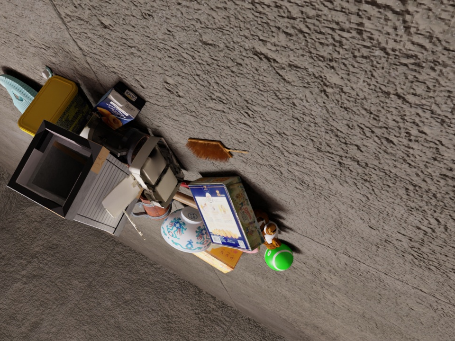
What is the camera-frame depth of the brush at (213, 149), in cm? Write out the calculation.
Edges: (186, 144), (248, 152)
Physical size parallel to the image plane ~ 10.9 cm
Size in pixels = sqrt((248 - 186)**2 + (152 - 144)**2) = 63 px
Focal length ~ 430 px
Depth = focal length * physical size / size in pixels = 430 * 10.9 / 63 = 74.4 cm
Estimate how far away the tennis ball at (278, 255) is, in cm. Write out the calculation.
Edges: (264, 257), (293, 257)
Physical size parallel to the image plane ~ 6.9 cm
Size in pixels = 293 - 264 = 29 px
Depth = focal length * physical size / size in pixels = 430 * 6.9 / 29 = 102.3 cm
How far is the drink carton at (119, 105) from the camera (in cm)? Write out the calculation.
Edges: (132, 90), (105, 122)
Physical size parallel to the image plane ~ 7.8 cm
Size in pixels = sqrt((132 - 105)**2 + (122 - 90)**2) = 42 px
Depth = focal length * physical size / size in pixels = 430 * 7.8 / 42 = 79.9 cm
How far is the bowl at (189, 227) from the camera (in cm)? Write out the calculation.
Edges: (175, 210), (193, 253)
Physical size parallel to the image plane ~ 12.5 cm
Size in pixels = sqrt((193 - 175)**2 + (253 - 210)**2) = 47 px
Depth = focal length * physical size / size in pixels = 430 * 12.5 / 47 = 114.4 cm
